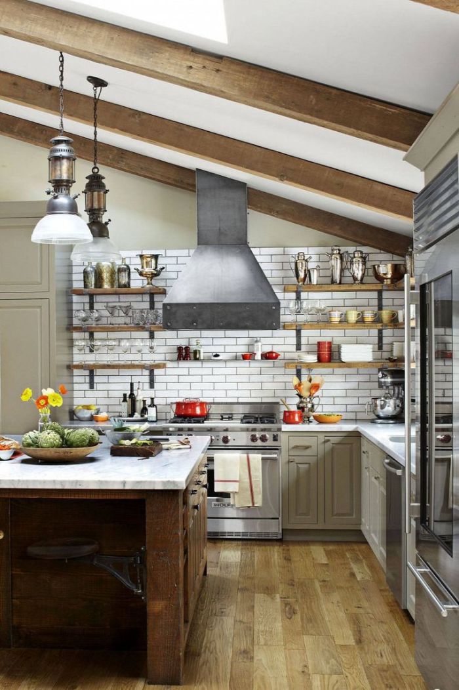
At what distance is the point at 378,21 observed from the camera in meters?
2.53

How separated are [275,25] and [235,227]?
3345mm

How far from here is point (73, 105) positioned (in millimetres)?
5254

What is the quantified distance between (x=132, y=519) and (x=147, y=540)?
373mm

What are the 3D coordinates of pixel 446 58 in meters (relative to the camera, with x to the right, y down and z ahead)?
(0.85, -1.12, 2.64)

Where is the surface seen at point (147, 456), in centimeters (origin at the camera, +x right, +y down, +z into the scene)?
(-47, 63, 384)

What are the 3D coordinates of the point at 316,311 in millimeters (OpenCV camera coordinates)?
(814, -316, 6332)

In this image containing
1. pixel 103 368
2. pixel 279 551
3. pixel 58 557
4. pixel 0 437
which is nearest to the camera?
pixel 58 557

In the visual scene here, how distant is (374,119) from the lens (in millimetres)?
3326

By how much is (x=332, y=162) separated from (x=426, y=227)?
1963mm

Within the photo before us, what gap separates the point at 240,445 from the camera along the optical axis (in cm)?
583

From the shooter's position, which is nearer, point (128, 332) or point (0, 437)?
point (0, 437)

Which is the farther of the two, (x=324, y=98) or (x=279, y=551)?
(x=279, y=551)

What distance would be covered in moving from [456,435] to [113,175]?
5028mm

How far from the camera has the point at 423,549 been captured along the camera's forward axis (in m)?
3.00

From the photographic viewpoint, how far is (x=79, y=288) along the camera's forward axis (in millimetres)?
6461

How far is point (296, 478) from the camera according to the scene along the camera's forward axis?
5.80 m

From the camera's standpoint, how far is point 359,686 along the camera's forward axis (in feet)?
10.5

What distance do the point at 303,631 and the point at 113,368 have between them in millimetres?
3298

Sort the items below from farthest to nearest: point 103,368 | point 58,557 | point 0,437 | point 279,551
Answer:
point 103,368, point 279,551, point 0,437, point 58,557

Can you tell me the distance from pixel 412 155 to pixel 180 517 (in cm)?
201

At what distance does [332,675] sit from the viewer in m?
3.33

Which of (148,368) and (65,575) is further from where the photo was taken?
(148,368)
